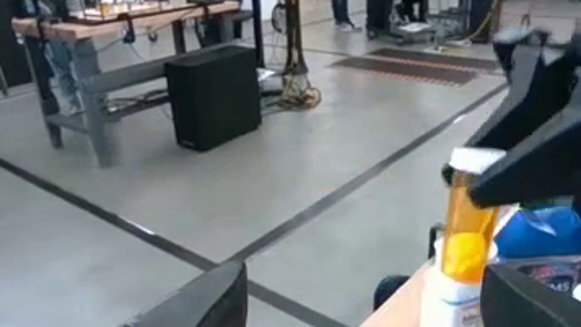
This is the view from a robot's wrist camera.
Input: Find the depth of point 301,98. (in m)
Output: Point 301,98 sits about 4.17 m away.
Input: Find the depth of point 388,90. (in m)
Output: Point 388,90 sits about 4.43 m away.
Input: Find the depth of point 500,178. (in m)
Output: Point 500,178 sits about 0.22 m away.
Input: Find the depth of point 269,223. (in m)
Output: Point 269,223 sits about 2.56 m away.
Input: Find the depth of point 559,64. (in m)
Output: Point 559,64 sits about 0.24 m away.
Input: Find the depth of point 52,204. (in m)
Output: Point 52,204 sits about 2.88 m away.
